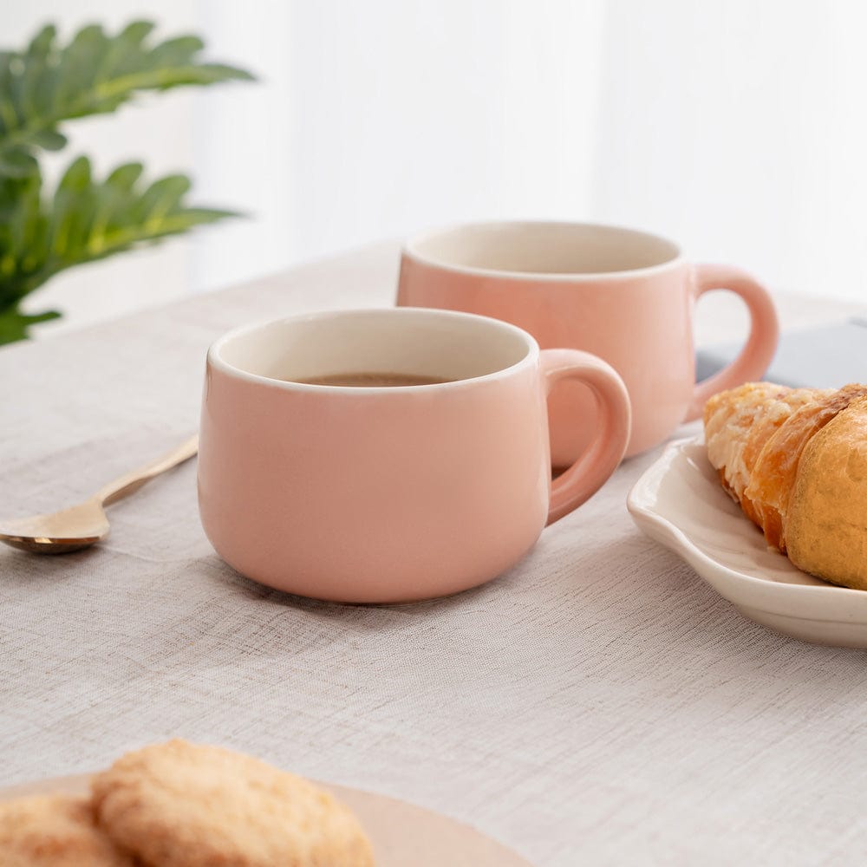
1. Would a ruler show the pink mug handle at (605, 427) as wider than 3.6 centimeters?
No.
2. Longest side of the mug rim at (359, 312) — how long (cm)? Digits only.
9.1
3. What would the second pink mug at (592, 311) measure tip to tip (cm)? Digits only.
11.9
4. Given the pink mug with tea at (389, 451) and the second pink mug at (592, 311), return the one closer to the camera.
pink mug with tea
